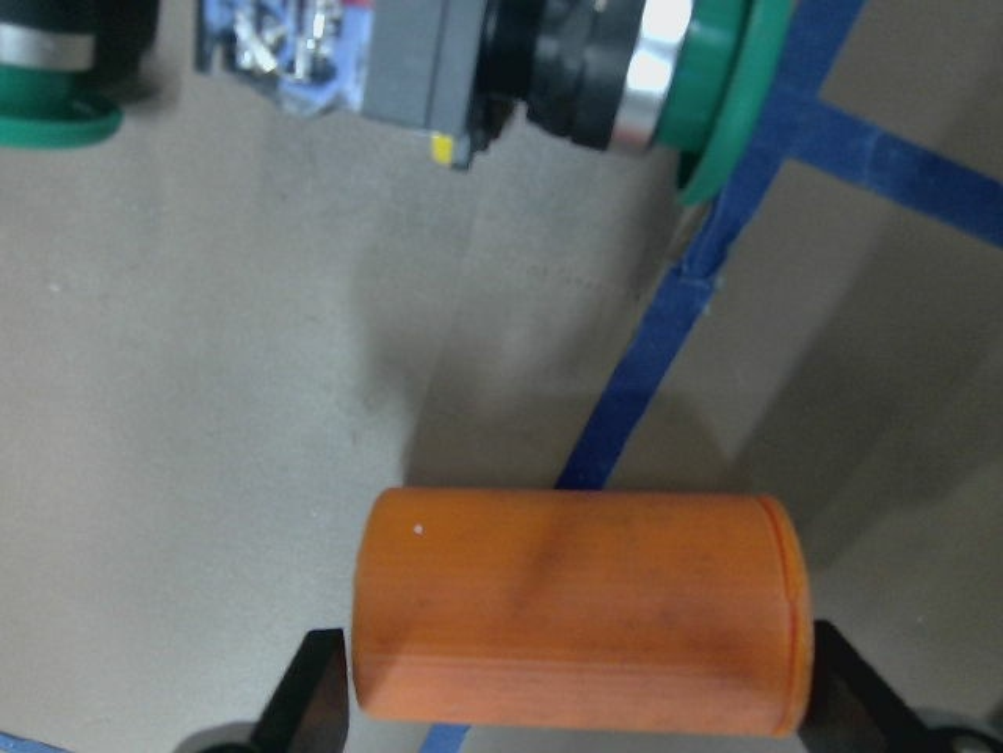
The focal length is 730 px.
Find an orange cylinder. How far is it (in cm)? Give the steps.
Pixel: (580, 611)
Endpoints: (355, 602), (809, 617)
Apparent span = sqrt((809 - 355)^2 + (617 - 602)^2) = 454 px
Actual span: about 7.9 cm
Distance = focal length * actual span / apparent span = 730 * 7.9 / 454 = 12.7 cm
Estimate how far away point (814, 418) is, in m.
0.15
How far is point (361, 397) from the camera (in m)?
0.16
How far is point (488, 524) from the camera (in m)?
0.14
